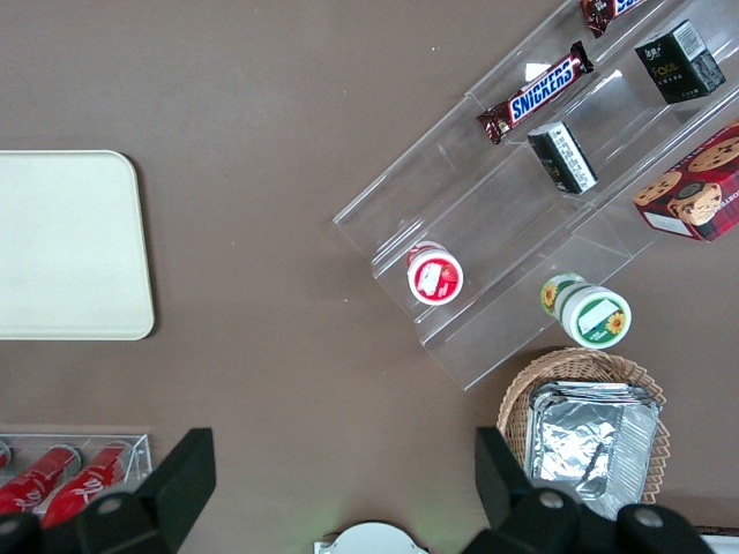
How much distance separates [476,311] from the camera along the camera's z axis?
59.8 centimetres

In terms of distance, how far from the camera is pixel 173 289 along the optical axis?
63.4 centimetres

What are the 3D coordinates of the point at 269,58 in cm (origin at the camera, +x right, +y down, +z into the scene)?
(-12.9, -26.0, 55.5)

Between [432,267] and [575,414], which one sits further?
[575,414]

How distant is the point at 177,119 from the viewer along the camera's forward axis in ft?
1.899

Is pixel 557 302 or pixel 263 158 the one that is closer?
pixel 557 302

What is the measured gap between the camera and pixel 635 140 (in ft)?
1.828

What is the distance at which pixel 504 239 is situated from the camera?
23.77 inches

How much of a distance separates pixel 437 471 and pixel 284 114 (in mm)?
553

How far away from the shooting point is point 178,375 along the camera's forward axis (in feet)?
2.192

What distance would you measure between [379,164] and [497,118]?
0.157 metres

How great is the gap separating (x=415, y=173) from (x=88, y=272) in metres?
0.462

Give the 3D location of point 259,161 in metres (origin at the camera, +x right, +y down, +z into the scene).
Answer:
(-0.150, -0.144, 0.587)

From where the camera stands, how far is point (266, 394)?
0.671 m

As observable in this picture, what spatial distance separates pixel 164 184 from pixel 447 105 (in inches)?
14.78

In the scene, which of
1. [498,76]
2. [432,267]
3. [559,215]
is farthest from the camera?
[559,215]

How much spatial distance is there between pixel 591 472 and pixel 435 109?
0.510 meters

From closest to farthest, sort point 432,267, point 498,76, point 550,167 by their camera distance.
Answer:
point 432,267
point 550,167
point 498,76

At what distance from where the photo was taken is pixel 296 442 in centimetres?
69.0

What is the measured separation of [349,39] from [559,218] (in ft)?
1.123

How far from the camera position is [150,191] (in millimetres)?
601

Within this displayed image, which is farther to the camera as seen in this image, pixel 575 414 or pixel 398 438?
pixel 398 438

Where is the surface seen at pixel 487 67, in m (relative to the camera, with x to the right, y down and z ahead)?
(0.133, -0.247, 0.551)
